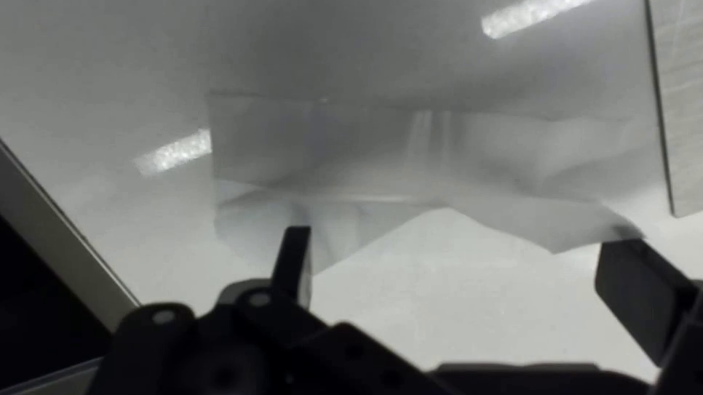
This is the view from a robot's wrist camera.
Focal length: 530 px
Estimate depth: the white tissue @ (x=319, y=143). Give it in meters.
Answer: Approximately 0.161 m.
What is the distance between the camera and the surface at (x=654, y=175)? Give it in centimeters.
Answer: It's roughly 16.7 cm from the lens.
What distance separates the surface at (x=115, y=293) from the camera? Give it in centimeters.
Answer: Maybe 19.0 cm.
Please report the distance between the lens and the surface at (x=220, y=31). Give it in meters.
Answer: About 0.142 m.
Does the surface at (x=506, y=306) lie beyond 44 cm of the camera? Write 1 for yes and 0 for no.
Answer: 0
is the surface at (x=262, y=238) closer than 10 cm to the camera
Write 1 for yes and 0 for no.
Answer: 0
